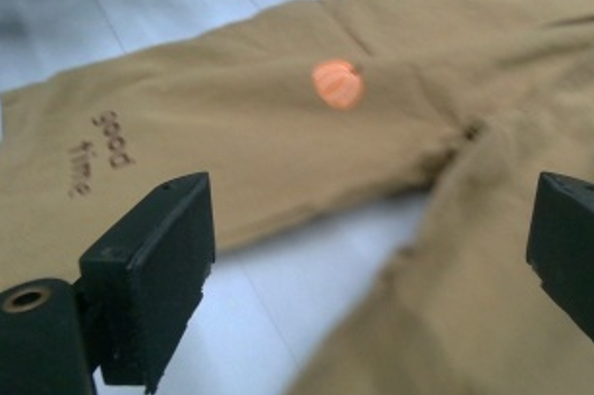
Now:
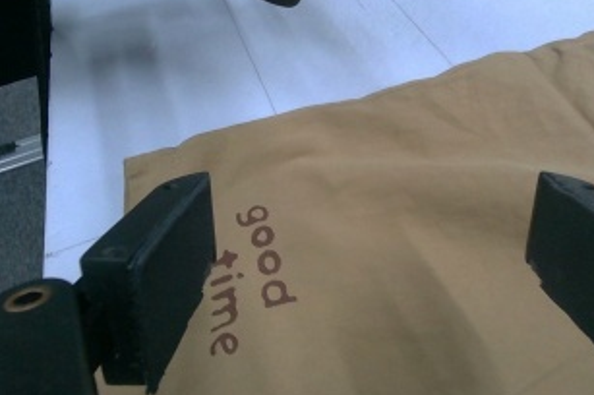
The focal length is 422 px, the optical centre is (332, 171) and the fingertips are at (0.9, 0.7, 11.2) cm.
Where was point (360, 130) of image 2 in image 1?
[188, 58]
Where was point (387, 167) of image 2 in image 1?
[206, 77]
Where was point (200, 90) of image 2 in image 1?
[65, 50]
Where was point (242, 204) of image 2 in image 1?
[96, 111]
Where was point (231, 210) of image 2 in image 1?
[87, 117]
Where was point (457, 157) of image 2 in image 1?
[256, 66]
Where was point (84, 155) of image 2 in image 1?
out of view
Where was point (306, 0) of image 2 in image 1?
out of view
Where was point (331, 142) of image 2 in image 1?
[167, 67]
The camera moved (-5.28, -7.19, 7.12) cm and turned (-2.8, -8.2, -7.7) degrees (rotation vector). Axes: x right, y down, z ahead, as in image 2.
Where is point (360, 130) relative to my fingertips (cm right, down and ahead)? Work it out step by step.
Same point in image 1: (188, 58)
Lens distortion: small
Without the rotation = (188, 58) rotated by (2.8, 8.2, 7.7) degrees = (268, 26)
Disparity in y = 26 − 130 = -104 px
Pixels from centre = 26 − 171 = -145 px
Depth = (focal length × move down − pixels from centre × move ahead) / disparity = (422 × (-7.19) − (-145) × 7.12) / (-104) = (-3034.18 − (-1032.4)) / (-104) = -2001.78 / (-104) = 19.2 cm
Right of the camera = (x − centre x) × depth / focal length = (360 − 332) × 19.2 / 422 = 1.3 cm
Down from the camera = (y − centre y) × depth / focal length = (130 − 171) × 19.2 / 422 = -1.9 cm
From the fingertips = (right, down, depth) − fingertips = (1.3, -1.9, 19.2) − (0.9, 0.7, 11.2) = (0.4, -2.6, 8.0) cm
Would the fingertips close on that exact spot? no
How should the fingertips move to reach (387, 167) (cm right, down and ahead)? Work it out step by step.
Same point in image 1: (206, 77)
Lens distortion: small
Without the rotation = (206, 77) rotated by (2.8, 8.2, 7.7) degrees = (283, 46)
Disparity in y = 46 − 167 = -121 px
Pixels from centre = 46 − 171 = -125 px
Depth = (focal length × move down − pixels from centre × move ahead) / disparity = (422 × (-7.19) − (-125) × 7.12) / (-121) = (-3034.18 − (-890)) / (-121) = -2144.18 / (-121) = 17.7 cm
Right of the camera = (x − centre x) × depth / focal length = (387 − 332) × 17.7 / 422 = 2.3 cm
Down from the camera = (y − centre y) × depth / focal length = (167 − 171) × 17.7 / 422 = -0.2 cm
From the fingertips = (right, down, depth) − fingertips = (2.3, -0.2, 17.7) − (0.9, 0.7, 11.2) = (1.4, -0.9, 6.5) cm
Would the fingertips close on that exact spot? no
